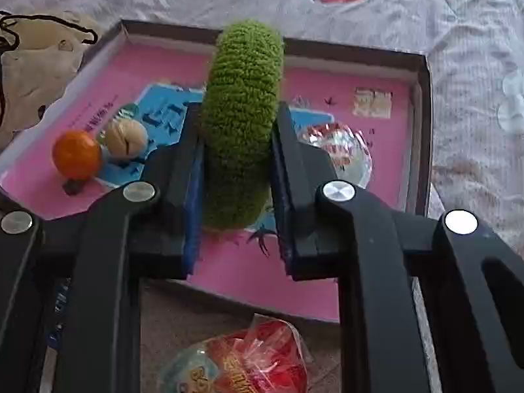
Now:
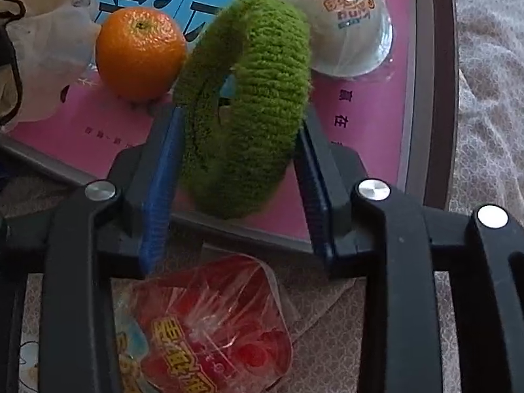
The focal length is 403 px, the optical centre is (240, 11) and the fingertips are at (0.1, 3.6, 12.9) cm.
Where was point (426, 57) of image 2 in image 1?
[412, 197]
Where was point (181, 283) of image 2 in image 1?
[240, 336]
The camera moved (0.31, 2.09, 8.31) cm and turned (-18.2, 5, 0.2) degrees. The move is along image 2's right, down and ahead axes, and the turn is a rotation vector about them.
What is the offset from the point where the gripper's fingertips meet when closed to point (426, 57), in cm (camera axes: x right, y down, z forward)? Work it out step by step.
Match in image 1: (412, 197)
Lens distortion: too large to triangulate
Estimated depth ≈ 16.7 cm
Right of the camera ≈ 8.4 cm
Down from the camera ≈ 2.1 cm
Offset = (right, down, depth) - fingertips = (8.4, 2.1, 16.7) - (0.1, 3.6, 12.9) = (8.3, -1.5, 3.8) cm
Would the fingertips close on that exact spot? no
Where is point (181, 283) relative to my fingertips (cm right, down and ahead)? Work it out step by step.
Match in image 1: (240, 336)
Lens distortion: too large to triangulate
Estimated depth ≈ 9.2 cm
Right of the camera ≈ -1.6 cm
Down from the camera ≈ 7.5 cm
Offset = (right, down, depth) - fingertips = (-1.6, 7.5, 9.2) - (0.1, 3.6, 12.9) = (-1.7, 3.9, -3.7) cm
Would the fingertips close on that exact spot? no
